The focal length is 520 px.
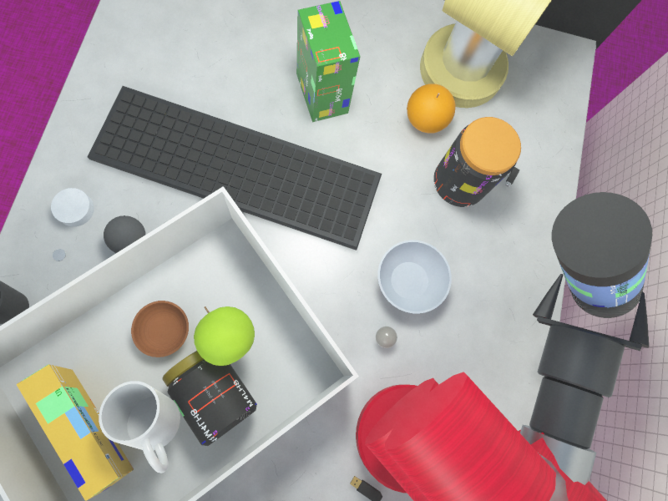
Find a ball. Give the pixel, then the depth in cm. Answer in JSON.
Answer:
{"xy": [123, 232], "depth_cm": 72.1}

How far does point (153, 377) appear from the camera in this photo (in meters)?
0.729

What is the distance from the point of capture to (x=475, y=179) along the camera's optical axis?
0.721 metres

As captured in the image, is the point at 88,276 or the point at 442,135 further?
the point at 442,135

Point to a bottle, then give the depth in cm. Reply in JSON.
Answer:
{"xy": [603, 252], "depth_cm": 50.2}

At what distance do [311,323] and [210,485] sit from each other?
0.232 meters

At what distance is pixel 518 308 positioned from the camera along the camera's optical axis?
798 mm

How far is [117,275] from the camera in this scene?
70.1 cm

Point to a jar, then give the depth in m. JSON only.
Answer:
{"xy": [477, 161], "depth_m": 0.695}

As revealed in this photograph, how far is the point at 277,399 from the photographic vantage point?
73.5 centimetres

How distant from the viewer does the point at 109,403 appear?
1.976ft

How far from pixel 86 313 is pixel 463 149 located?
0.577m

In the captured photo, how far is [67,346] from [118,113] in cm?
35.8

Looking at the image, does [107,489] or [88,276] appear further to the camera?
[107,489]

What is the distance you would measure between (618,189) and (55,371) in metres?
0.985

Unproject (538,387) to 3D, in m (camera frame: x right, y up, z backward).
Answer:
(0.303, -0.204, -0.771)

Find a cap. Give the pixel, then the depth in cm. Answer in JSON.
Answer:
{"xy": [72, 207], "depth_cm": 76.1}

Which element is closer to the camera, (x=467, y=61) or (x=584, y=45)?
(x=467, y=61)

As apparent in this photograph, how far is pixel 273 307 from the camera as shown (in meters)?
0.766

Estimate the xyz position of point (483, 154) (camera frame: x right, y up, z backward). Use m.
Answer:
(0.200, 0.130, -0.698)

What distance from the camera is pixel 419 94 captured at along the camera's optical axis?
803 mm
